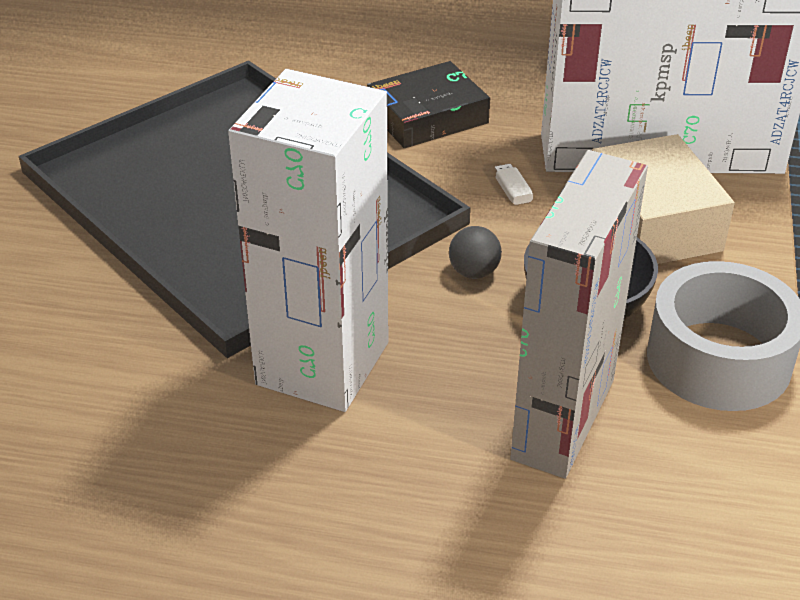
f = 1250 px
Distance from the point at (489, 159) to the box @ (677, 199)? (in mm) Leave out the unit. 186
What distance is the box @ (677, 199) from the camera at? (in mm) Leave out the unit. 943
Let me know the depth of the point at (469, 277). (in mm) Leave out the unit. 936
